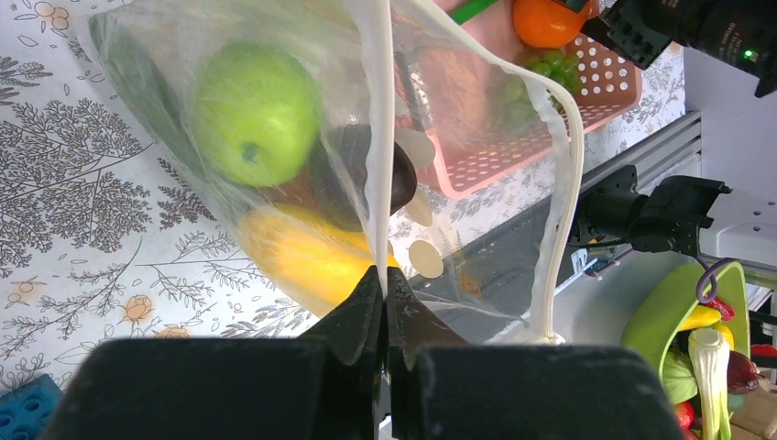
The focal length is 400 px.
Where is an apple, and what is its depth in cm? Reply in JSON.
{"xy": [257, 100], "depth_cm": 21.2}
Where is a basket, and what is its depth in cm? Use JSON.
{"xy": [467, 169], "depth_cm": 38.1}
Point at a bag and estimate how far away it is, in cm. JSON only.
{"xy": [279, 89], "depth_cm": 21.2}
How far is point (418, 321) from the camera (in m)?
0.092
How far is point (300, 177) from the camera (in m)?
0.230
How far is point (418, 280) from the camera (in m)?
0.432
